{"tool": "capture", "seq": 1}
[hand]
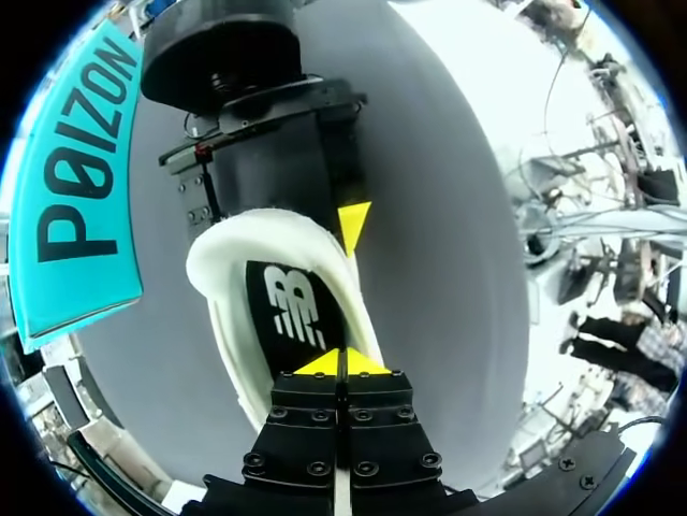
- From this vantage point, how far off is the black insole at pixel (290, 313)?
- ~0.139 m
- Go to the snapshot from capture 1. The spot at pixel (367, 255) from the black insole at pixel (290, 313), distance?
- ~0.077 m
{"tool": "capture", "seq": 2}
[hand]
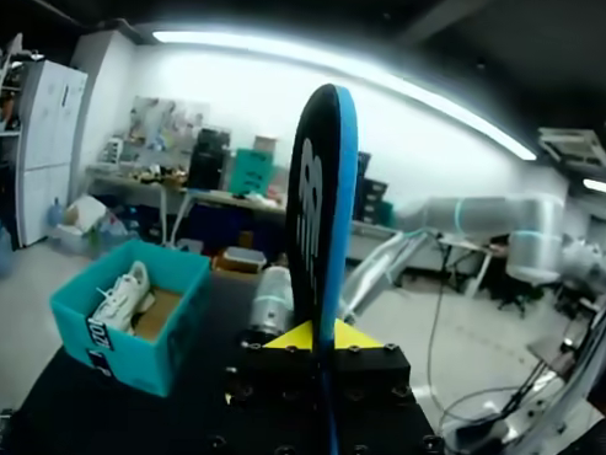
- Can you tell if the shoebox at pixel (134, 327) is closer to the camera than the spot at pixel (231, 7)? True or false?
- true
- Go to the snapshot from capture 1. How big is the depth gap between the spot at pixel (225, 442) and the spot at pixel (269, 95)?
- ~0.097 m
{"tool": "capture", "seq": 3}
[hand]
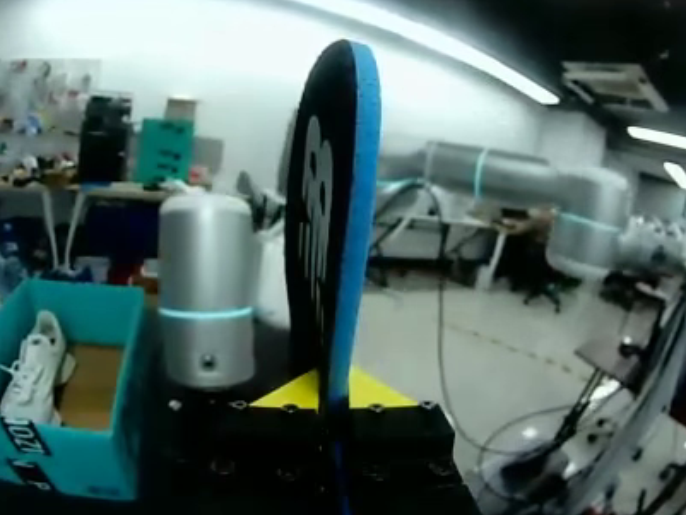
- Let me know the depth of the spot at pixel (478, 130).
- ~3.825 m
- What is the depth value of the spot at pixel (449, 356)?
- ~2.431 m
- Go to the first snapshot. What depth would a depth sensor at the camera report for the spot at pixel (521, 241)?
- ~0.188 m
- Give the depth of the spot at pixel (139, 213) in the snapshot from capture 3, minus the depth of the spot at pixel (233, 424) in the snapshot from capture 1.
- 2.204 m
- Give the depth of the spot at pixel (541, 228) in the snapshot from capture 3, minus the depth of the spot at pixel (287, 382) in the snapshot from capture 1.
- 3.688 m
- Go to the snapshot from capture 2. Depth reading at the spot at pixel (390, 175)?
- ~3.203 m
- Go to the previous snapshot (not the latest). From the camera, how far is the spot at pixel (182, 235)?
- ~2.727 m
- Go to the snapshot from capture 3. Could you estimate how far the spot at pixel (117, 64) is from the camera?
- ~2.234 m
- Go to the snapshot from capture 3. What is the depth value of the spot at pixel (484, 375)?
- ~2.245 m
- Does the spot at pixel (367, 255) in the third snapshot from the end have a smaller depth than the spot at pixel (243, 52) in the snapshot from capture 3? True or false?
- true
